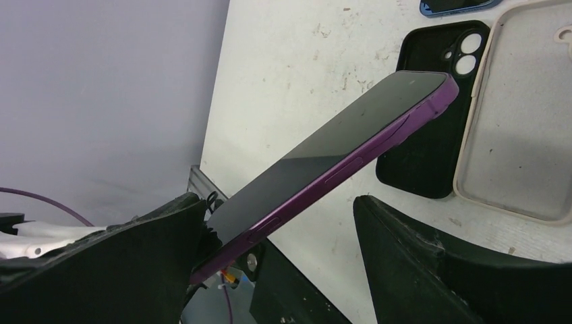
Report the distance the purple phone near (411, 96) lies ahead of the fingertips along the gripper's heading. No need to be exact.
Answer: Approximately 1 cm.
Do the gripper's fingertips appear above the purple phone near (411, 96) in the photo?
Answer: No.
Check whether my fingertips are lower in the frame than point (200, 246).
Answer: No.
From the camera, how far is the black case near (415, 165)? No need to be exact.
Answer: Approximately 27 cm.
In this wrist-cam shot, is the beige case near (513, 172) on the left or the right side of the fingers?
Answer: Right.
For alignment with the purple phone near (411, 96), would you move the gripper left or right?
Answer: Right.
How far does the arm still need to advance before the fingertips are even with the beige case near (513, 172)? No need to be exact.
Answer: Approximately 5 cm.
